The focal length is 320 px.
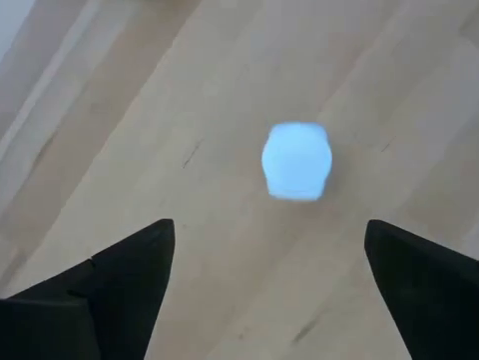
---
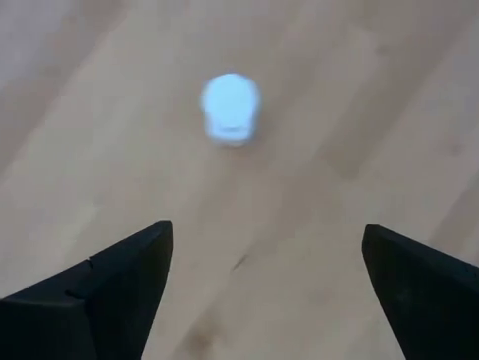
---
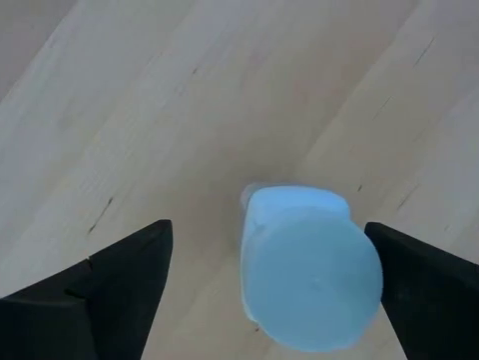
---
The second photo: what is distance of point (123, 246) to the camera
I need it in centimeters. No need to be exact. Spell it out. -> Eight centimetres.
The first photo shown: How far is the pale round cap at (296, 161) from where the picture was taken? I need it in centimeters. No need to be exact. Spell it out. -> Eighteen centimetres.
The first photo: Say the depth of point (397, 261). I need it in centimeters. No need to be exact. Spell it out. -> Nine centimetres.
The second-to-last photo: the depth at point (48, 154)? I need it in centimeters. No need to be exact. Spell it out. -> Thirty-two centimetres.
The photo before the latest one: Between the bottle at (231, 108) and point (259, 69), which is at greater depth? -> Point (259, 69).
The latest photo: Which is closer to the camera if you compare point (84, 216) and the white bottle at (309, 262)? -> The white bottle at (309, 262).
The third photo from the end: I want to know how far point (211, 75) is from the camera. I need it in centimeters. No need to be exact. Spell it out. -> Twenty-eight centimetres.
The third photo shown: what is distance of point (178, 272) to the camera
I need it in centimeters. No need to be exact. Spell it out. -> Seventeen centimetres.
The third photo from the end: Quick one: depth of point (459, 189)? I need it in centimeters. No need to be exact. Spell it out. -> Twenty-four centimetres.
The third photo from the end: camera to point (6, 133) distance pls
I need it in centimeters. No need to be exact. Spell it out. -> Thirty-two centimetres.
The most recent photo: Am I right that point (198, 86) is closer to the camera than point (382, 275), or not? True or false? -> False.
